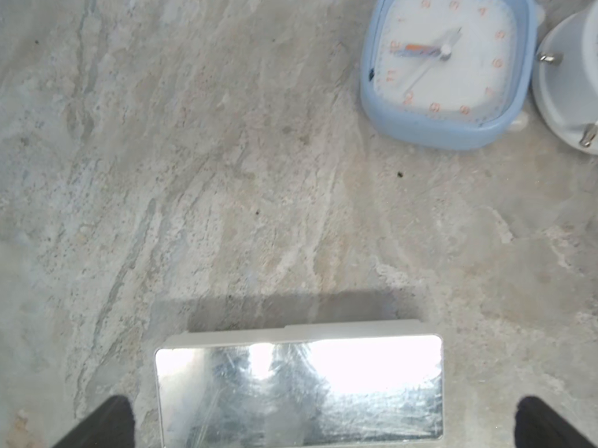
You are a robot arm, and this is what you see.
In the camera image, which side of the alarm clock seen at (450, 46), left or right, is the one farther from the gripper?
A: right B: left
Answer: A: right
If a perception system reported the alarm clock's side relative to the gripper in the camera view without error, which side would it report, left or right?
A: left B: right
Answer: B: right
